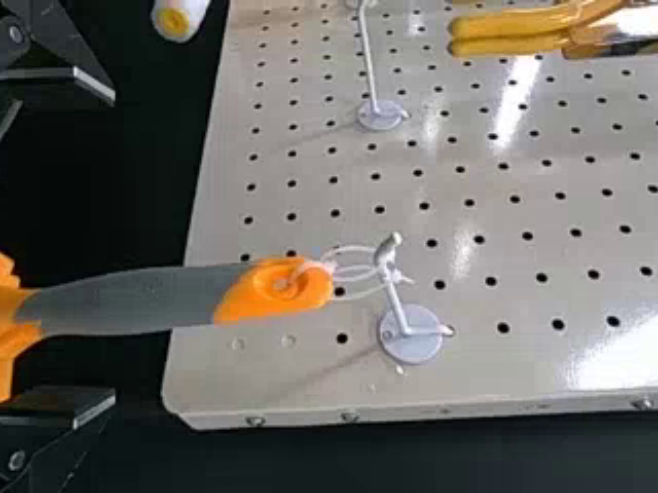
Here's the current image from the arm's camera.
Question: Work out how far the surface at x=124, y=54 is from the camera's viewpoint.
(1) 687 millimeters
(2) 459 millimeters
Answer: (2)

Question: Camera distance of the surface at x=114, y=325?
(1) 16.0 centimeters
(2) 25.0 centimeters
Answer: (1)

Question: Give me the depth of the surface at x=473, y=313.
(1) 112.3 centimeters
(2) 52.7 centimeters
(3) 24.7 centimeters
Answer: (3)

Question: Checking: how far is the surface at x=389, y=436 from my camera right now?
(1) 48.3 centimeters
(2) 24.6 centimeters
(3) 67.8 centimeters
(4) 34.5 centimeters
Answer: (2)

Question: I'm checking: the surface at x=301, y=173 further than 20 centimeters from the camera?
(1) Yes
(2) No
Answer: (1)

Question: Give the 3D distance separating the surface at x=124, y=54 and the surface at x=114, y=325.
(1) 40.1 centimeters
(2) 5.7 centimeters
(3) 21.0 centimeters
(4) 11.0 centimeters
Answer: (1)

